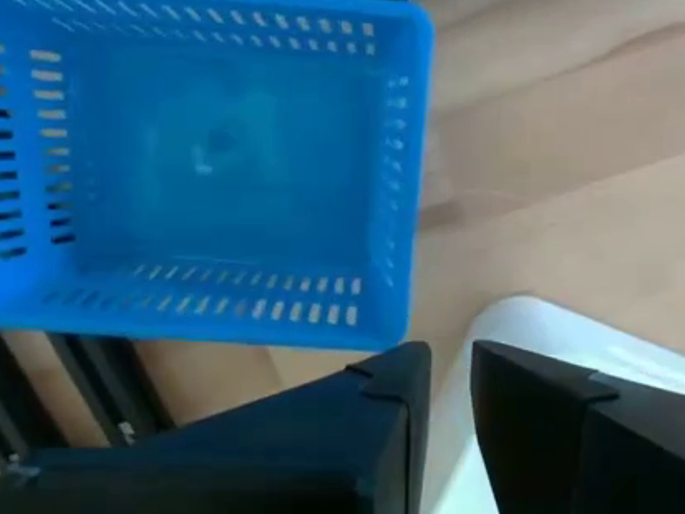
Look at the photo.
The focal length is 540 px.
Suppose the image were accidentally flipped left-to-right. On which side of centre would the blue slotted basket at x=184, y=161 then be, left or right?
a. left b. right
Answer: b.
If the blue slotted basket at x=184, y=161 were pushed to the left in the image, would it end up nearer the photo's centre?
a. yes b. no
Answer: b.
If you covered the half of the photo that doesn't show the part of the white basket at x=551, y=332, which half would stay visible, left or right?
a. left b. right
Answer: b.
